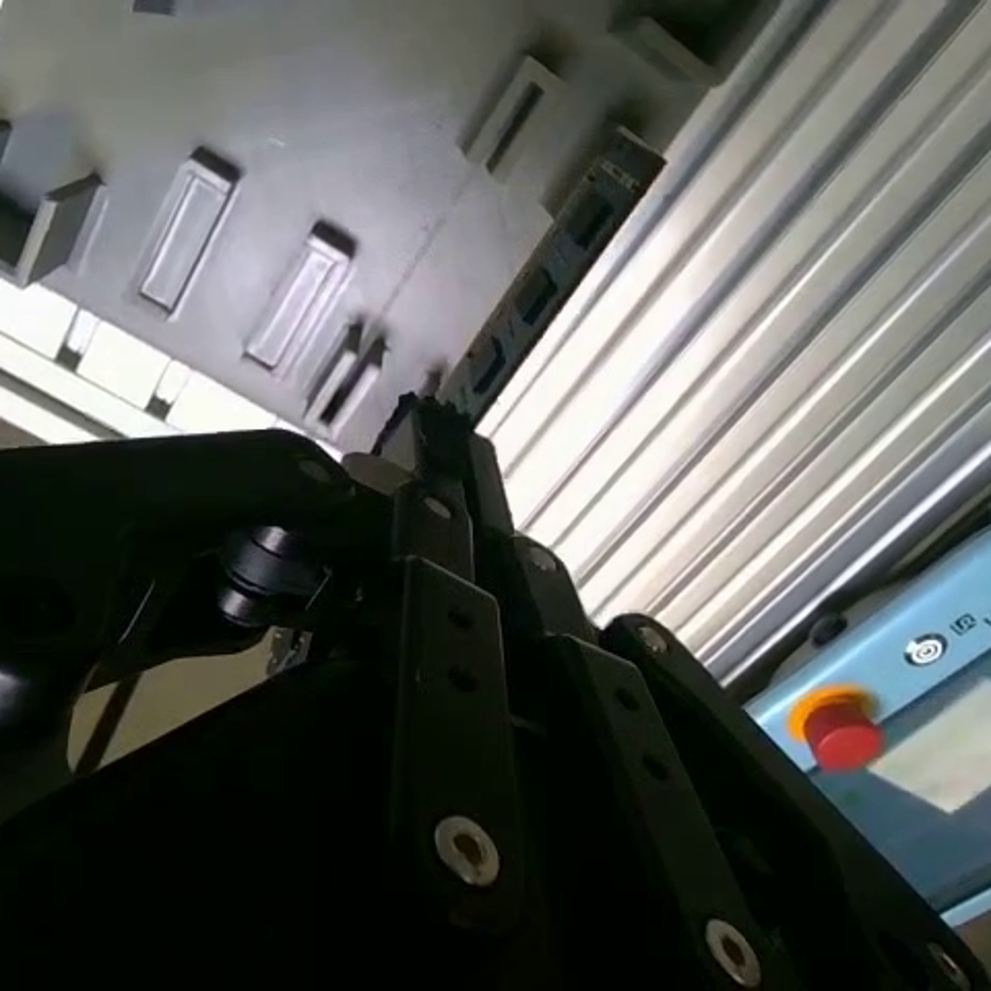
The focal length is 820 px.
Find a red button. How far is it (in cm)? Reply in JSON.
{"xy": [843, 727], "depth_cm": 33.9}
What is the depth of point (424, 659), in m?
0.081
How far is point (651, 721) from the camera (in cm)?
8.9
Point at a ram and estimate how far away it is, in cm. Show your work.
Position in the image: (558, 267)
Opposite edges: (457, 407), (641, 142)
Size in pixels = √((641 - 457)² + (407 - 142)²) = 323 px
Physical size ≈ 6.1 cm
Distance = focal length · physical size / size in pixels = 820 · 6.1 / 323 = 15.5 cm
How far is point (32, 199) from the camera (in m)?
0.288
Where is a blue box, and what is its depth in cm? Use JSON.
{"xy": [963, 651], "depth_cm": 34.0}
